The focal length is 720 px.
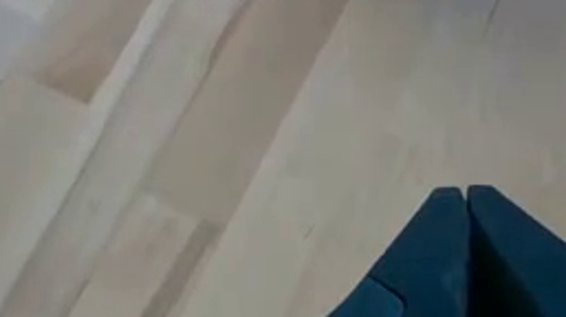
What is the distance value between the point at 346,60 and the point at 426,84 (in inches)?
1.76

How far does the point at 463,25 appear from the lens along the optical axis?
0.379 meters

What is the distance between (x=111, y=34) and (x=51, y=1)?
3.9cm

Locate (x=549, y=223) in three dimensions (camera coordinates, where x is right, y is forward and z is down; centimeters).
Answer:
(13.7, 35.5, 3.4)

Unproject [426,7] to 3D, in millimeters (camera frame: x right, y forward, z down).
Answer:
(80, 383, -83)

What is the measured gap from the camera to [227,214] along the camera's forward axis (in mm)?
372

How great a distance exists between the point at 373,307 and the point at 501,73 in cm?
32.8

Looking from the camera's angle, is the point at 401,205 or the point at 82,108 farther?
the point at 82,108

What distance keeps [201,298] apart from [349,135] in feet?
0.357

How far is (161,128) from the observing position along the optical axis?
0.384 meters

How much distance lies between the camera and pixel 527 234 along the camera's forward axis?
85 mm

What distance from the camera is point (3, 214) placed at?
0.383 metres

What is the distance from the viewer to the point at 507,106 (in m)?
0.368

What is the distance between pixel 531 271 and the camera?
0.242 ft

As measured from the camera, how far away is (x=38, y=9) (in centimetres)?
40.3

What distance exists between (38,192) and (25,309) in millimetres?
57

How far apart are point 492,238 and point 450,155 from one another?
29.0 centimetres

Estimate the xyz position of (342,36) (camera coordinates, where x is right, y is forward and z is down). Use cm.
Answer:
(3.3, 38.4, -6.7)

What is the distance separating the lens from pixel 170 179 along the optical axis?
0.379 metres
